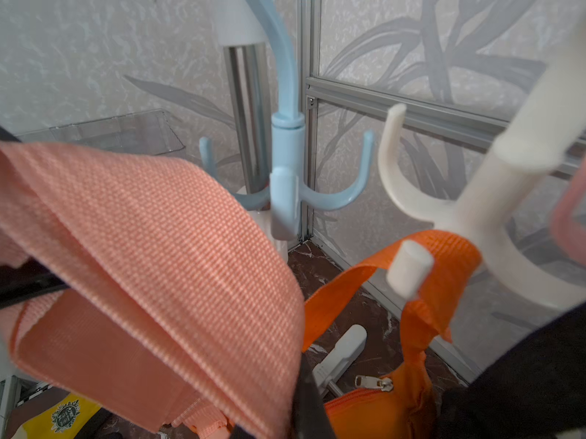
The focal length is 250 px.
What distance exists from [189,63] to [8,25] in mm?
210

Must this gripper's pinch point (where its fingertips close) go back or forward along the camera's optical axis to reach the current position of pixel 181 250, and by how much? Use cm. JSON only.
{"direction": "back", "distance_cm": 3.2}

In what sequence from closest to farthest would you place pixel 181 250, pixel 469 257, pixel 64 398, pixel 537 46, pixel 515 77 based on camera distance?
pixel 181 250 → pixel 469 257 → pixel 537 46 → pixel 515 77 → pixel 64 398

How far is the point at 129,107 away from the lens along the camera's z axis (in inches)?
14.98

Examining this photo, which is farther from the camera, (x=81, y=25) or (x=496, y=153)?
(x=81, y=25)

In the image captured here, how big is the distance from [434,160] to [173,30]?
0.45m

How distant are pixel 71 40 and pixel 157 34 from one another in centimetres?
10.9

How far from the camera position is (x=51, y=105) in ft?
1.07

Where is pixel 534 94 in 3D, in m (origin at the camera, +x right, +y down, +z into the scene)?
(0.059, -0.029, 0.064)

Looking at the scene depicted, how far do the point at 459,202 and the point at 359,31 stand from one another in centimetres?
44.2

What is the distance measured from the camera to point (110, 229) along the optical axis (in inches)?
2.24

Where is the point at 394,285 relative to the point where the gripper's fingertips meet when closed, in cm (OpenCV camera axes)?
(3.4, -3.3, -2.1)

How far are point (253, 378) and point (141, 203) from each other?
5.1cm

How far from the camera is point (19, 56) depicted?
29.0cm

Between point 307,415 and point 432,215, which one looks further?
point 432,215

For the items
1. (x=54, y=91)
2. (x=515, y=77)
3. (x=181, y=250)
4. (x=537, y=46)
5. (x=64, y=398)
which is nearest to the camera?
(x=181, y=250)

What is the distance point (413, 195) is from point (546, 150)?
0.04m

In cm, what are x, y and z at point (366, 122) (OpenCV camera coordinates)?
(13.7, -17.1, 47.5)

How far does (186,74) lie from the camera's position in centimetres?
40.6

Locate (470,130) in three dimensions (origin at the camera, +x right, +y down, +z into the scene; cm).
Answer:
(22.3, -10.5, 32.4)

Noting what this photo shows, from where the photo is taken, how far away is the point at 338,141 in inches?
21.63

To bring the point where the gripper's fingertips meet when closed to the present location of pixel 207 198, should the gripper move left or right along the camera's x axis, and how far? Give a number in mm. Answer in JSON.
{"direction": "left", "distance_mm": 21}

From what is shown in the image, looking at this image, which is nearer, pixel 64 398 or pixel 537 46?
pixel 537 46

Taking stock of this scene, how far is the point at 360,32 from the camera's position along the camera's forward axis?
0.42 m

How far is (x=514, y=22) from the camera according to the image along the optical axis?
28.1cm

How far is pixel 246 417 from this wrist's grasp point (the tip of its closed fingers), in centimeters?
4.0

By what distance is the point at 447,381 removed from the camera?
0.46 m
